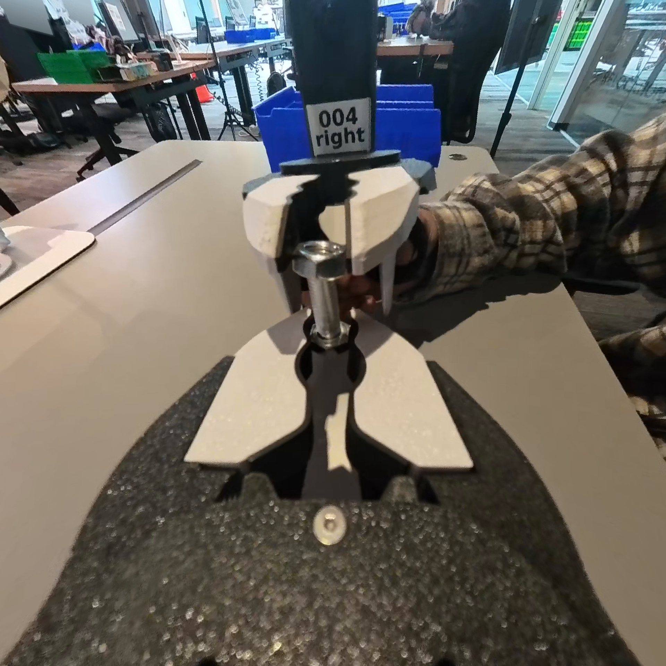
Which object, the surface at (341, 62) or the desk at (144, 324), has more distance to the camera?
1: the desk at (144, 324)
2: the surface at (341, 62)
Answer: 1
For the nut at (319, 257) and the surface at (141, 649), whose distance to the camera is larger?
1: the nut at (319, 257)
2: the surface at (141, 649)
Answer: 1
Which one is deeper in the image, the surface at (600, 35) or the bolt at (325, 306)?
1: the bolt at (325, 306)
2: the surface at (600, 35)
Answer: 2
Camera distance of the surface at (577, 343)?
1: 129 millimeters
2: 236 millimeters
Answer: 2
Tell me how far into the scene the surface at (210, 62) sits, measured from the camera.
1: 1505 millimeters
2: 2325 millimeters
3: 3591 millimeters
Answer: 2
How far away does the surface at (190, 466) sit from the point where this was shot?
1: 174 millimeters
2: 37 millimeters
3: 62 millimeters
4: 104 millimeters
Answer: 3
